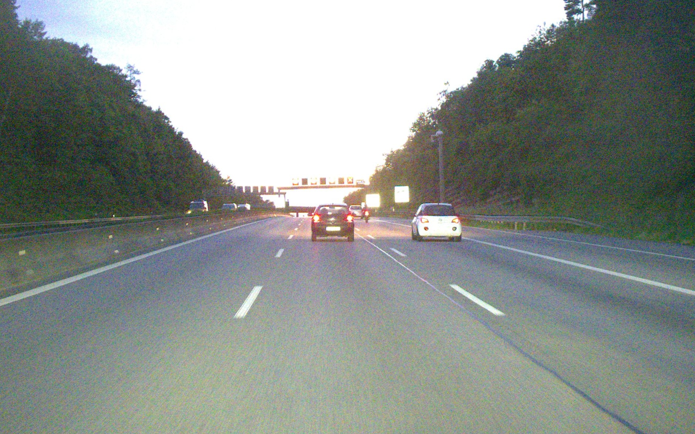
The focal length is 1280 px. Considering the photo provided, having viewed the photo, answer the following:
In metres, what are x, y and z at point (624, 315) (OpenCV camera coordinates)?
(3.74, 1.32, 17.35)

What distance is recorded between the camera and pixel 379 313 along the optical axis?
677 inches

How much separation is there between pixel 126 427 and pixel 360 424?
1.58 m

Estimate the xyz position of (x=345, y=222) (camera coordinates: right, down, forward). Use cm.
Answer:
(-8, 18, 4640)

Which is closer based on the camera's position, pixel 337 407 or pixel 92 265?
pixel 337 407

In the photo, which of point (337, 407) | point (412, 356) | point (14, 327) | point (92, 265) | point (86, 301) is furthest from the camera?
point (92, 265)

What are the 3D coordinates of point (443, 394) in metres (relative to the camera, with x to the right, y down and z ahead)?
(0.75, 1.38, 10.04)

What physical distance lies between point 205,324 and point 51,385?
518 cm

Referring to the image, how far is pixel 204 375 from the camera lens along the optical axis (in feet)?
36.2

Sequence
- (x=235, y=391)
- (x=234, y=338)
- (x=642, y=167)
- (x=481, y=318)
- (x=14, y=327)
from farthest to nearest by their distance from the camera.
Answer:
1. (x=642, y=167)
2. (x=481, y=318)
3. (x=14, y=327)
4. (x=234, y=338)
5. (x=235, y=391)

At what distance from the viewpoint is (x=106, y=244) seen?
1253 inches

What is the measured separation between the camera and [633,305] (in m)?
18.6

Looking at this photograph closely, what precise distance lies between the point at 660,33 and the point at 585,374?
70918 mm

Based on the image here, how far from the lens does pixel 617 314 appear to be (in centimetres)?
1724

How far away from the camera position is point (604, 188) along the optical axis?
7192cm

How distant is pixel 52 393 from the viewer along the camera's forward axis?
33.4 ft

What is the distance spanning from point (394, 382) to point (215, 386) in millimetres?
1502

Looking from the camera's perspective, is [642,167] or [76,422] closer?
[76,422]

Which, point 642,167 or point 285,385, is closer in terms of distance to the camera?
point 285,385

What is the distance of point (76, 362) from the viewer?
11944 mm

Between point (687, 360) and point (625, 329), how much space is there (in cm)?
283

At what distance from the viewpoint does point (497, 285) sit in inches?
904

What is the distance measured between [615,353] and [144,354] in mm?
4708
